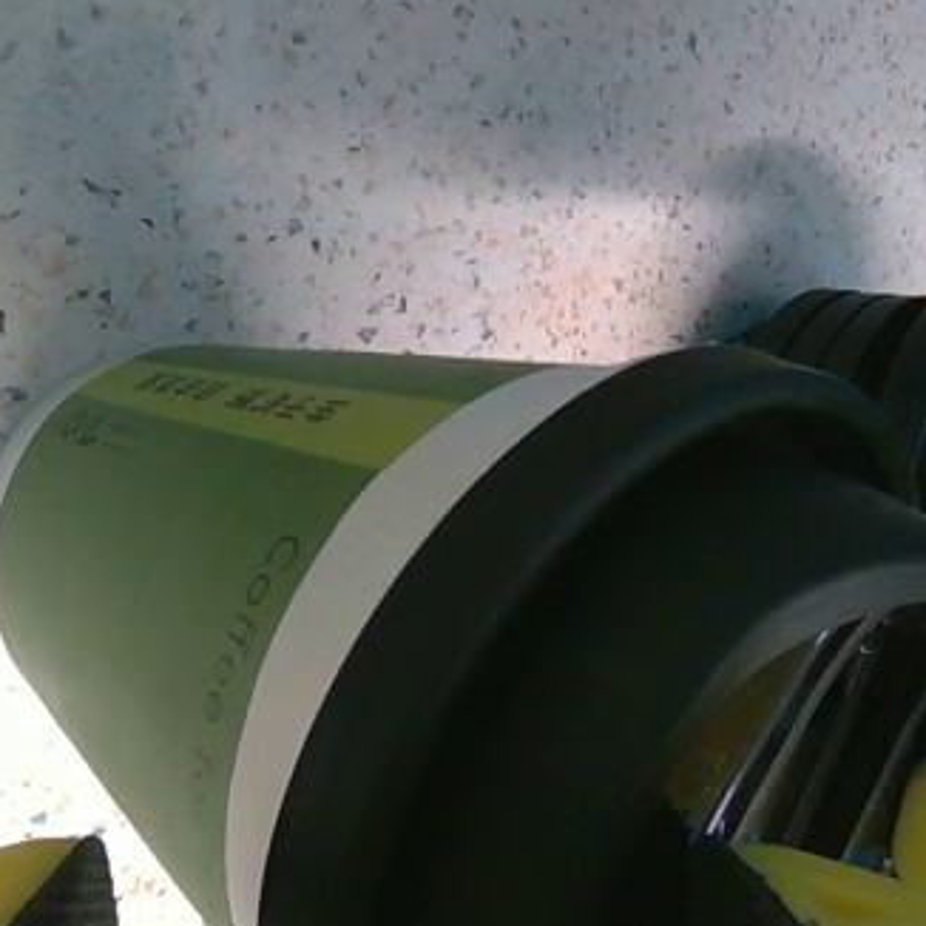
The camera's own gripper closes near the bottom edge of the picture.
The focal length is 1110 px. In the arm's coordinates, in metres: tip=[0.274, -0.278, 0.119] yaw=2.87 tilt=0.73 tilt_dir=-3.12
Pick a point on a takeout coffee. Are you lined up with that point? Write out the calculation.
Takeout coffee: pixel (183, 578)
Going straight down, the gripper lands at: (398, 896)
Error right in the picture ~ -0.001 m
Error up in the picture ~ 0.019 m
Picture right, in the arm's axes = (cos(yaw), sin(yaw)) = (cos(2.87), sin(2.87)) = (-0.963, 0.268)
Picture up, in the arm's axes = (-sin(yaw), cos(yaw)) = (-0.268, -0.963)
Move = error right * picture right + error up * picture up = -0.001 * (-0.963, 0.268) + 0.019 * (-0.268, -0.963) = (-0.004, -0.019) m
Target = tip + move = (0.274, -0.278) + (-0.004, -0.019) = (0.270, -0.297) m
Length of the move = sqrt((-0.004)**2 + (-0.019)**2) = 0.019 m
Lined up (within 0.02 m)? 0.019 < 0.02, so yes
